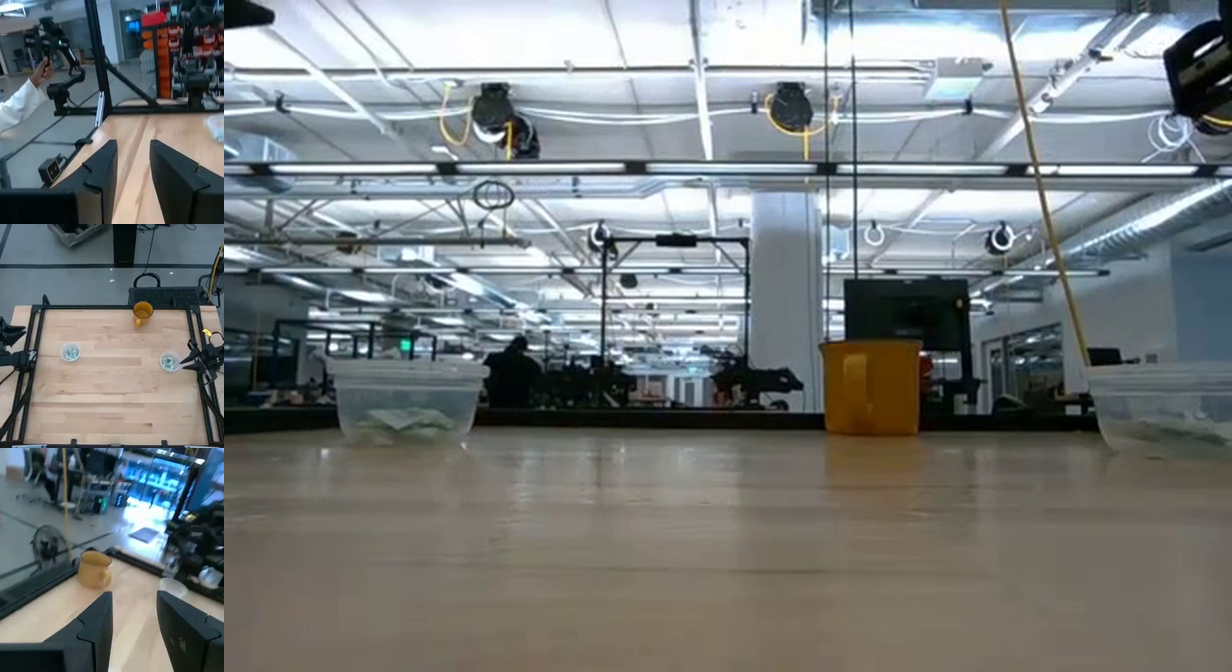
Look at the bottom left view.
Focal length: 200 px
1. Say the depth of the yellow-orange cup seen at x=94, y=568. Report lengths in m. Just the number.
0.671
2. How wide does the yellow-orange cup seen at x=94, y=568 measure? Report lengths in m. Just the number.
0.111
